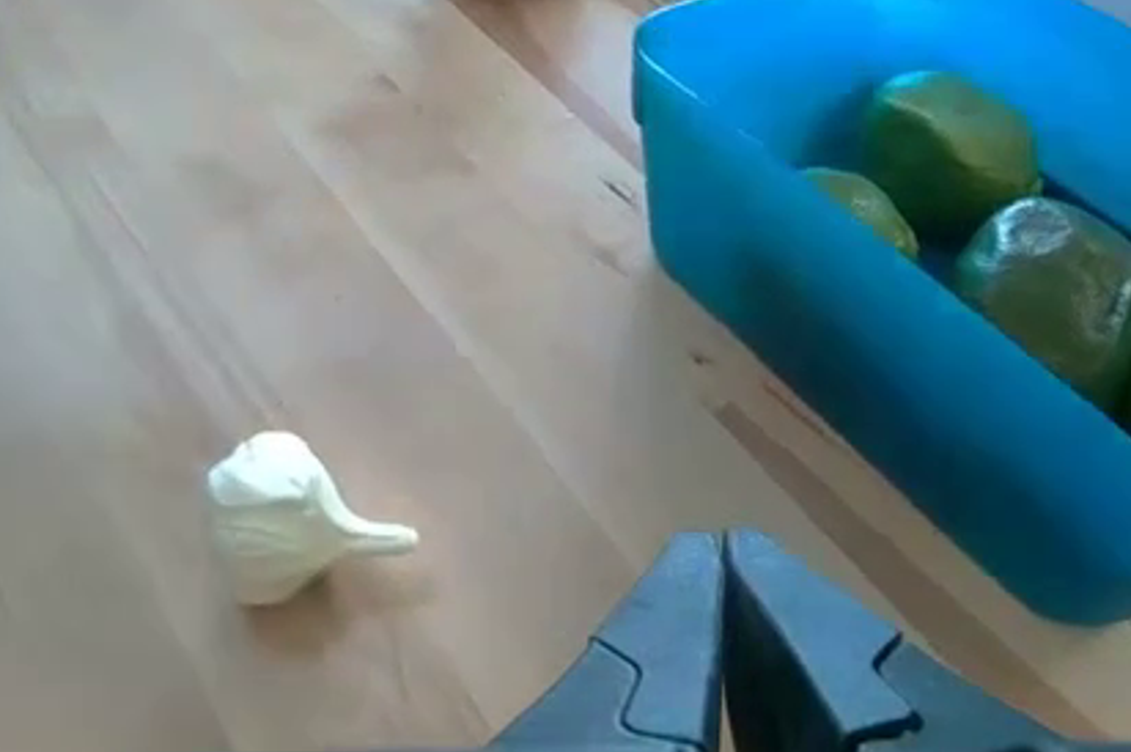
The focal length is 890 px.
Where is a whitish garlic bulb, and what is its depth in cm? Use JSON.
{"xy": [286, 531], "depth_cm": 18.0}
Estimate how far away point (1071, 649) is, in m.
0.205
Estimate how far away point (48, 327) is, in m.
0.237
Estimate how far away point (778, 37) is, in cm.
25.7
